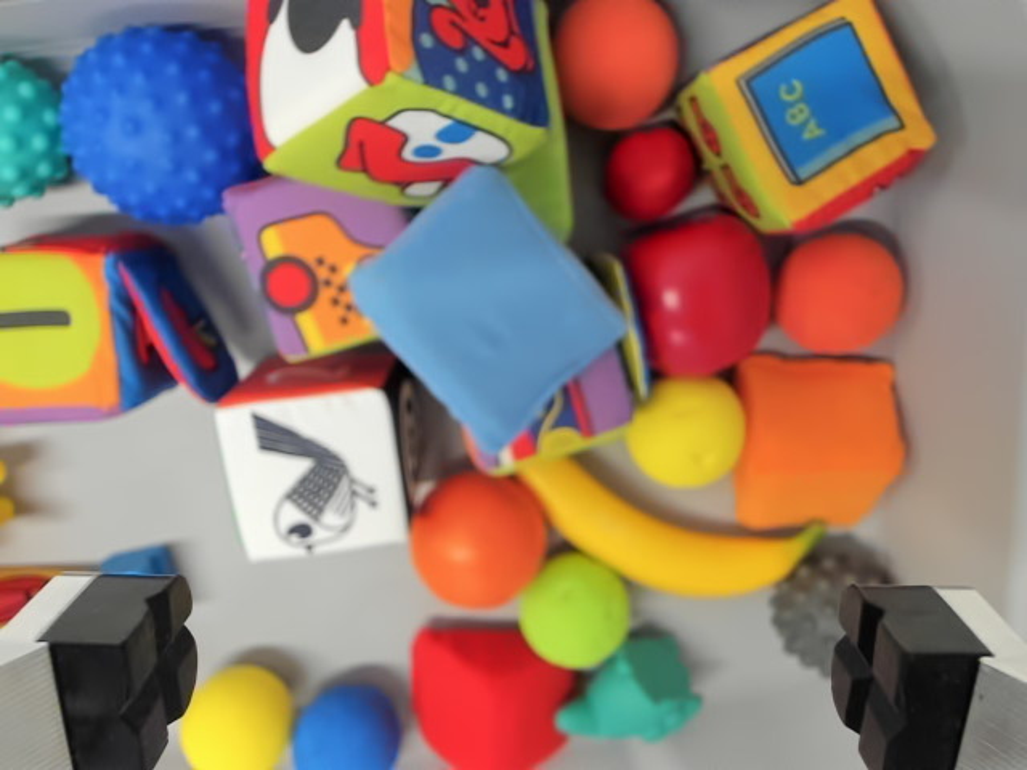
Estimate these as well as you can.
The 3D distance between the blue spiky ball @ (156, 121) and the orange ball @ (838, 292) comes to 31.0 cm.
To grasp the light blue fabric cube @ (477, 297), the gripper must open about 9.1 cm.
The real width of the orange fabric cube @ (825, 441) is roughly 8.0 cm.
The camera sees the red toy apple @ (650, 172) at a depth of 37.8 cm.
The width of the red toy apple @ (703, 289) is 6.2 cm.
